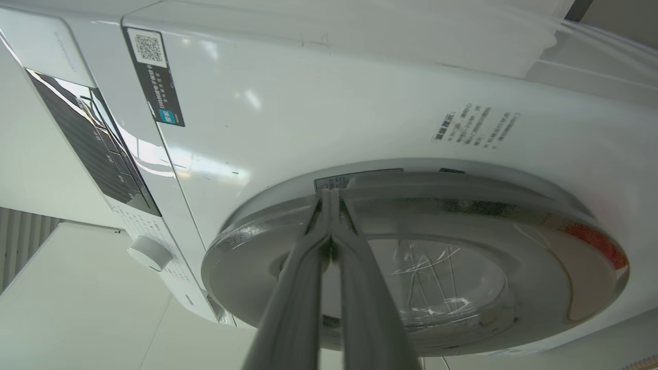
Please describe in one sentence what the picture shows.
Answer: The picture shows a tilted close-up view of a white front-loading washing machine with a round door, a control panel and printed labels, with the jaws of a gripper in the foreground.
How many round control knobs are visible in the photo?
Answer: One knob
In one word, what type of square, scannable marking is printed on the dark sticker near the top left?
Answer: QR
Depth ordering question: the washing machine door at pixel (x=519, y=246) in front of pixel (x=397, y=79) relative to the camera? Answer yes or no.
Answer: No.
